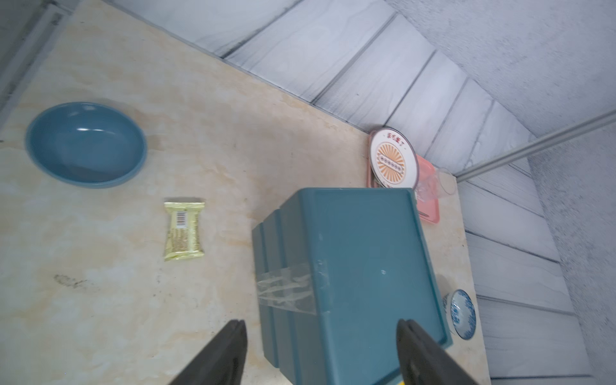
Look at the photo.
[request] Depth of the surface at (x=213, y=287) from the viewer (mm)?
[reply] Depth: 354 mm.
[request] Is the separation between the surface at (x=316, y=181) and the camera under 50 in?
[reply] Yes
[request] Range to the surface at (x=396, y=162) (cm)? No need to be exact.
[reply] Maybe 66 cm.
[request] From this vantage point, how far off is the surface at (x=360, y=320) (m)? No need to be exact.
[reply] About 0.22 m from the camera.
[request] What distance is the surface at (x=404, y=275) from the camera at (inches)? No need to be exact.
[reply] Estimated at 11 in.
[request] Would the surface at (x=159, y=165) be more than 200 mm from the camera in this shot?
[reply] Yes
